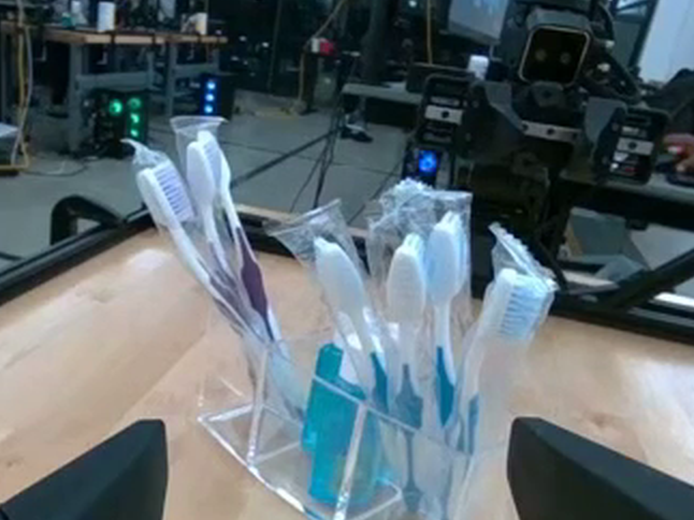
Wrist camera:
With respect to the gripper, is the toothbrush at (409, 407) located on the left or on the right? right
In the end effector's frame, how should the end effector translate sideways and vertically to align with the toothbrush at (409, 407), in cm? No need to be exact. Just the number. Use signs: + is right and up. (5, -9)
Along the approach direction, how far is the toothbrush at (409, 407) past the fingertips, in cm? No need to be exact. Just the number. 19
